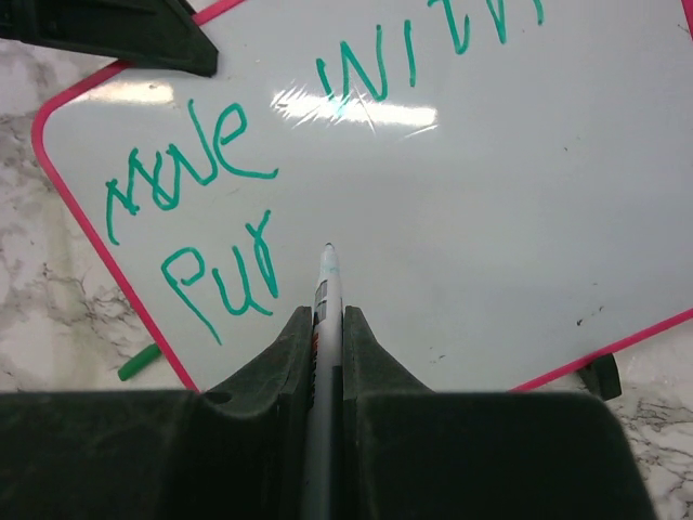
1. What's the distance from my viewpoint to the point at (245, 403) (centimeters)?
roughly 6.8 cm
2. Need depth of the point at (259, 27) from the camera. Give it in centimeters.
roughly 21.0 cm
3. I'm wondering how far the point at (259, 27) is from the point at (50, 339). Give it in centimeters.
roughly 35.1 cm
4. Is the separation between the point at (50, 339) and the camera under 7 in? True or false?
false
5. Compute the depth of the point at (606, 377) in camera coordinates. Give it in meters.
roughly 0.253 m
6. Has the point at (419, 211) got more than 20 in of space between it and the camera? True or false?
false
